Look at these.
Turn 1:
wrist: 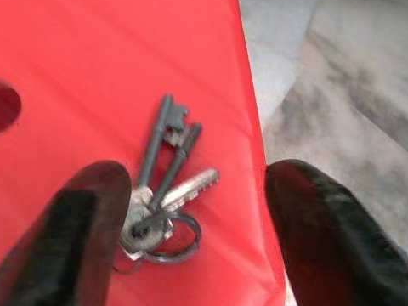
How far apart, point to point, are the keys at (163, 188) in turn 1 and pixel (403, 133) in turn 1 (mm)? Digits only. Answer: 667
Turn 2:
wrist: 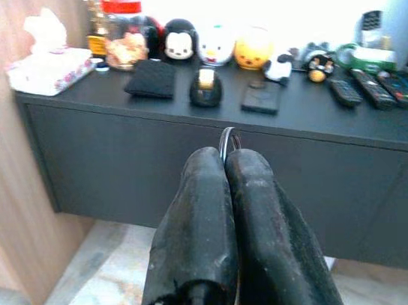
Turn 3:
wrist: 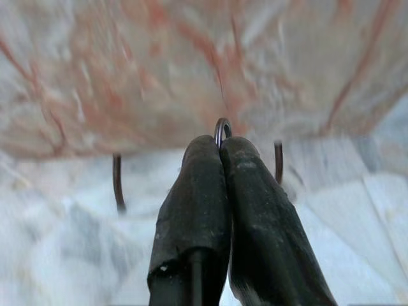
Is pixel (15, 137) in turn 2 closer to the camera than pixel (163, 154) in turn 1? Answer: no
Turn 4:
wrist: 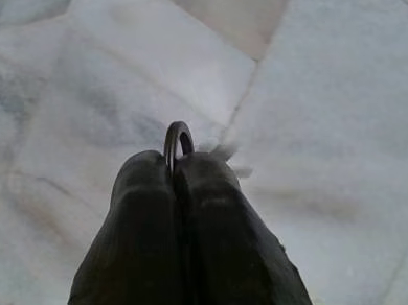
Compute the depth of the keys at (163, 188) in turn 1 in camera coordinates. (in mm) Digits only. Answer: 149
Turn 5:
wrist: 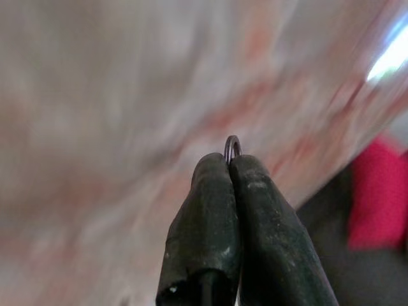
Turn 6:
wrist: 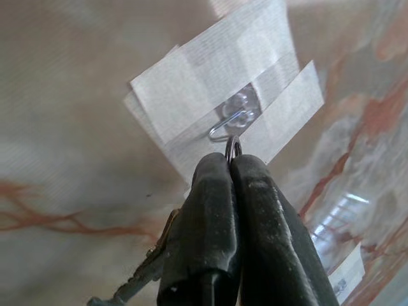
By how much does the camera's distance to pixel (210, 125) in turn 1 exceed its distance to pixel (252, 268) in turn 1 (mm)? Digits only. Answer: 23
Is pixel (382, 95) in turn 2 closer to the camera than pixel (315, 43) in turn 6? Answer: no
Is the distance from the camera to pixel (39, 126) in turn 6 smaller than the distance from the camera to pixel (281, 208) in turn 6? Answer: no
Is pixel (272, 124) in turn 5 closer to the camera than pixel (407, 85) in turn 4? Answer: yes
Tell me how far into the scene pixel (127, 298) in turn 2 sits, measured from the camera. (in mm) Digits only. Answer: 873
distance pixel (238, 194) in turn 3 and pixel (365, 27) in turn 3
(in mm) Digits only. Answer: 472
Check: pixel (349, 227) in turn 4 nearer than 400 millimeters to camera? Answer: no
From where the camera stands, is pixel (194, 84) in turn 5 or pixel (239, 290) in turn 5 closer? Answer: pixel (239, 290) in turn 5
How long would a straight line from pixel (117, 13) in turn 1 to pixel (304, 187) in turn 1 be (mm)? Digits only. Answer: 156
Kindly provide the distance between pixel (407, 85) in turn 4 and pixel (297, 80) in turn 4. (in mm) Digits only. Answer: 174
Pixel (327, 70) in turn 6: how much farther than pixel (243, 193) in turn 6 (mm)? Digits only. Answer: 94
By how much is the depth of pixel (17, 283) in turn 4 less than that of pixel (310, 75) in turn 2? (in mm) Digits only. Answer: 165
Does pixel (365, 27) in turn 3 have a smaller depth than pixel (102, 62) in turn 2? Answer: yes
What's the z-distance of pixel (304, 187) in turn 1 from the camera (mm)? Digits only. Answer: 81
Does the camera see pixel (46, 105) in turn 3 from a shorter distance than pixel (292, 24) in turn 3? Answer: no
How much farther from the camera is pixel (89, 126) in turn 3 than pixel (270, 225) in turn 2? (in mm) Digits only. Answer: 462
